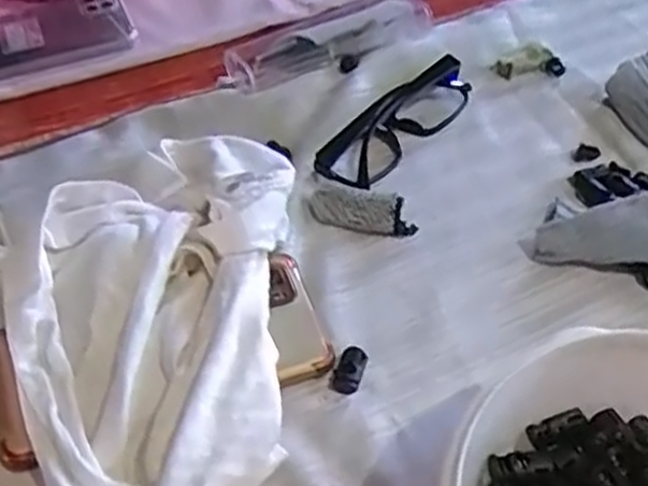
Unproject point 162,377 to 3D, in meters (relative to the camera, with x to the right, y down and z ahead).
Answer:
(-0.079, 0.066, 0.373)

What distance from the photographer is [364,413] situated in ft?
1.27

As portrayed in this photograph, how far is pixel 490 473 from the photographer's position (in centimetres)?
34.4

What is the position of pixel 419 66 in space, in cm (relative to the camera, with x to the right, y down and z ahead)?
(6.7, -12.5, 53.8)

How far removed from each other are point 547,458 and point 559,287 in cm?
12.4

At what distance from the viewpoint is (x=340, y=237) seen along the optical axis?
471 millimetres

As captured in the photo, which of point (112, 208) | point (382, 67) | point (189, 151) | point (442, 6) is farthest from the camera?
point (442, 6)

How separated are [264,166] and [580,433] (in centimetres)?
23.0

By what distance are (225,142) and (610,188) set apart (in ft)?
0.79

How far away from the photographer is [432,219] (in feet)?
1.56

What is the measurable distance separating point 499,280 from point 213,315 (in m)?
0.17

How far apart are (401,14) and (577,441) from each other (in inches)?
14.95

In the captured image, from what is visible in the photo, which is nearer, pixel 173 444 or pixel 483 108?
pixel 173 444

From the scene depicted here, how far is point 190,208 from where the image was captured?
1.508ft

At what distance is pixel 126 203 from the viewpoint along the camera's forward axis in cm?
44.4

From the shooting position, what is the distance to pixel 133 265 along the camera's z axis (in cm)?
40.8

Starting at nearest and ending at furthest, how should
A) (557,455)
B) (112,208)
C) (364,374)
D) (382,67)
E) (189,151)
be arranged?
(557,455) → (364,374) → (112,208) → (189,151) → (382,67)

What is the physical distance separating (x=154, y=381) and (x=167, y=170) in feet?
0.50

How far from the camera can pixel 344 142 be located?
500mm

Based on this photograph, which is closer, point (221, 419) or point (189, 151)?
point (221, 419)

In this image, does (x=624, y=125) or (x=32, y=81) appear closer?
(x=624, y=125)

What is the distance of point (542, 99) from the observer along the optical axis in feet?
1.80

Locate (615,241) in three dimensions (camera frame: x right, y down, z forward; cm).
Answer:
(16.3, -0.1, 42.6)
